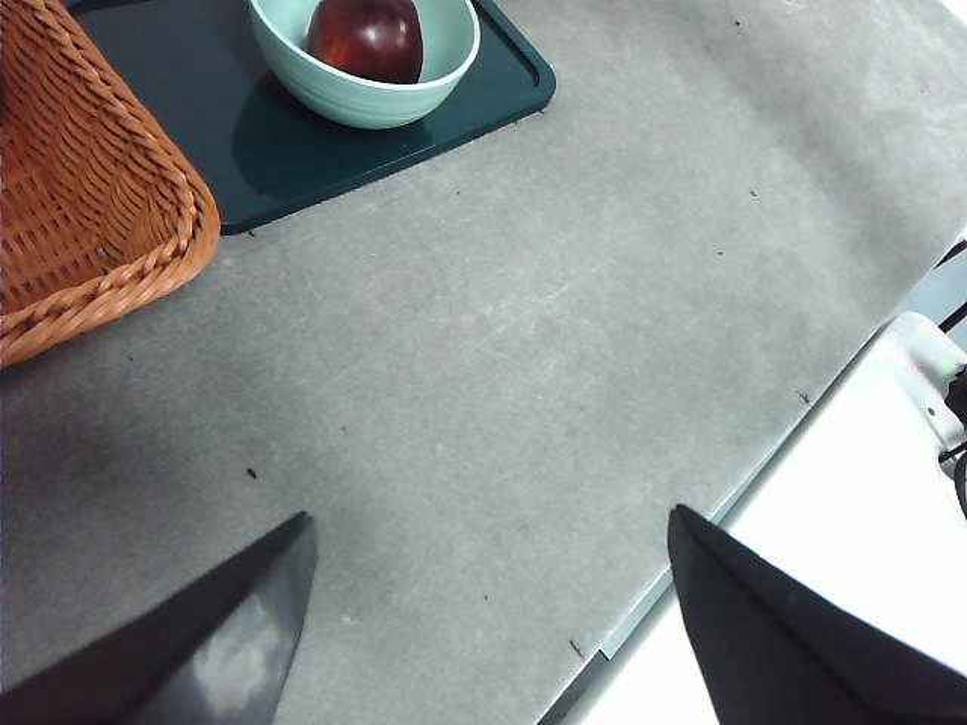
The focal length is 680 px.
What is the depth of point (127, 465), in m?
0.273
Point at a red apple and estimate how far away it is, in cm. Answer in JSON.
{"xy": [370, 38], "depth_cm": 34.5}
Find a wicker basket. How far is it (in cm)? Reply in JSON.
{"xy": [109, 222], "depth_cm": 29.1}
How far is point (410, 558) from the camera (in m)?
0.295
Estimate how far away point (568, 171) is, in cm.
43.7
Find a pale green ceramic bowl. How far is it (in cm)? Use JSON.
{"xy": [357, 101], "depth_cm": 34.6}
